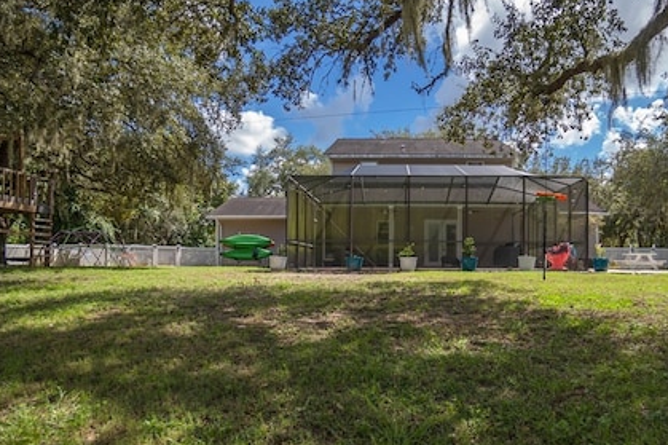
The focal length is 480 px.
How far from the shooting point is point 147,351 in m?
3.96

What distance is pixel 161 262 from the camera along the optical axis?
23778 millimetres

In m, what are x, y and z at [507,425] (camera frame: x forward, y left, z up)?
(2.39, -0.92, -1.07)

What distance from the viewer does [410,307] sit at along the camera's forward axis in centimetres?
573

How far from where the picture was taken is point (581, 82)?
832 centimetres

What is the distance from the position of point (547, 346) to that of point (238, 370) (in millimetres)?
2405

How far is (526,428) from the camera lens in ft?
7.69

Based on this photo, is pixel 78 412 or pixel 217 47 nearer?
pixel 78 412

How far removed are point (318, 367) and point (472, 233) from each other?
16316 mm

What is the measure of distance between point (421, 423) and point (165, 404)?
1482mm

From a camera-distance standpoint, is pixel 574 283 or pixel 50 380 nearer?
pixel 50 380

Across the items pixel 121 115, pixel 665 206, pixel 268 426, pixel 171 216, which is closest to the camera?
pixel 268 426

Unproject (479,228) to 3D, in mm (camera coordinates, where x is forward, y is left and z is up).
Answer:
(18725, -5847, -262)

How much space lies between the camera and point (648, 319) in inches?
177

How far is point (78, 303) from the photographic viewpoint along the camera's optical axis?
20.5 ft

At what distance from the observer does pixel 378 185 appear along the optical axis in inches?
649

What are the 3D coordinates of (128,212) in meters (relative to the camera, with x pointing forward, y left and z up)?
(20.52, 7.95, 0.30)

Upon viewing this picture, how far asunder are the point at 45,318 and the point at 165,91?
9169 millimetres

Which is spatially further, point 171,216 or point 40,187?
point 171,216

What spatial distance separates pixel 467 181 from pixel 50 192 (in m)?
13.9

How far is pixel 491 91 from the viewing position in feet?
27.9

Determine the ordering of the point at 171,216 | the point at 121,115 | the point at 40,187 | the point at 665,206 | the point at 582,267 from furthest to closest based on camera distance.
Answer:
the point at 171,216 → the point at 665,206 → the point at 40,187 → the point at 582,267 → the point at 121,115

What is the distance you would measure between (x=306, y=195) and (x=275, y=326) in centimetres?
1152
